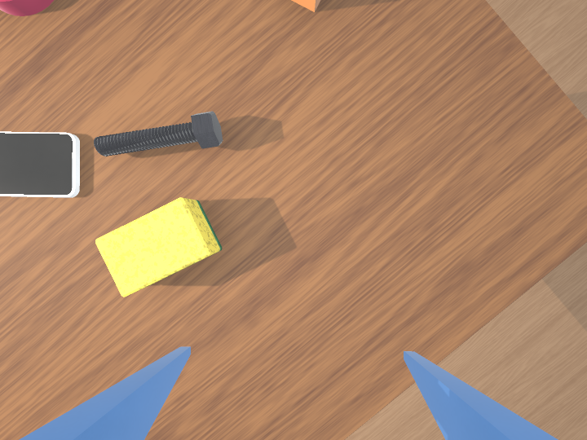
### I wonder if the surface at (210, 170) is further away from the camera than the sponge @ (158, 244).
yes

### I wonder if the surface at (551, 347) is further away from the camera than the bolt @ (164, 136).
yes

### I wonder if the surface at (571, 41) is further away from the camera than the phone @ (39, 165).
yes

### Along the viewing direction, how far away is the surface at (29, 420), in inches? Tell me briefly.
The surface at (29, 420) appears at a camera distance of 10.1 in.

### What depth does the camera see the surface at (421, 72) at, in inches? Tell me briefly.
The surface at (421, 72) is at a depth of 9.7 in.

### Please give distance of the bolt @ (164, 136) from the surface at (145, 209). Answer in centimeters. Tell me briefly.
The distance from the bolt @ (164, 136) to the surface at (145, 209) is 8.3 cm.

